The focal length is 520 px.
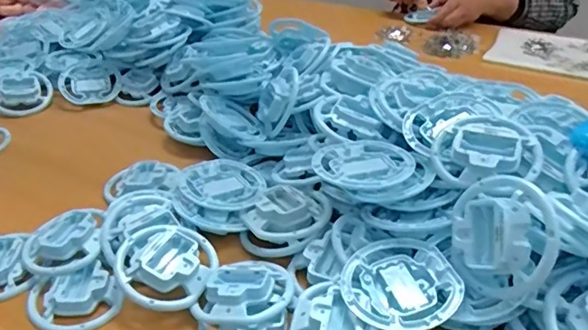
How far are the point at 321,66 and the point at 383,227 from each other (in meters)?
0.314

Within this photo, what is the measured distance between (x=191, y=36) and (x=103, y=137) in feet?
0.800

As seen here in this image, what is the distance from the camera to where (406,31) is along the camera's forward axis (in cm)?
114.1

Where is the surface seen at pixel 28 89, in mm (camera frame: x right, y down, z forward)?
(-446, -128, 850)

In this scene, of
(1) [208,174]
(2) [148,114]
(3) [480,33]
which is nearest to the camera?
(1) [208,174]

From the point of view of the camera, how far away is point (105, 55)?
923mm

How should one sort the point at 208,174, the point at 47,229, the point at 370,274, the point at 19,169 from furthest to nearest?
the point at 19,169
the point at 208,174
the point at 47,229
the point at 370,274

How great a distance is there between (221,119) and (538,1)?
2.835 ft

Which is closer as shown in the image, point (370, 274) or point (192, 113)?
point (370, 274)

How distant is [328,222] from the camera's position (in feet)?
1.861

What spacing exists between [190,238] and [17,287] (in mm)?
189

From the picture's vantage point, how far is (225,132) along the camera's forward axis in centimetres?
68.9

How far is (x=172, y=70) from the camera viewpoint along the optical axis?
0.867 m

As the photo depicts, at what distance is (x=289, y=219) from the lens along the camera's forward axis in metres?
0.563

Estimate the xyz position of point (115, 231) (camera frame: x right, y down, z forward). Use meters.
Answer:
(-0.194, 0.072, 0.553)

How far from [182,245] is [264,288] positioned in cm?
10.0

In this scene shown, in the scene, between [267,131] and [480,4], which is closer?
[267,131]

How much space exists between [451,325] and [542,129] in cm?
23.4

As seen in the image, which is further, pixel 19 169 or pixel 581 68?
pixel 581 68

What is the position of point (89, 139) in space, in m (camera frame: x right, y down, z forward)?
(-0.314, -0.039, 0.784)

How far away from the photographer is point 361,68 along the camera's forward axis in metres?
0.729

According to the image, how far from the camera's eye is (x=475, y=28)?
44.57 inches

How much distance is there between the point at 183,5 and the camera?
3.080 feet
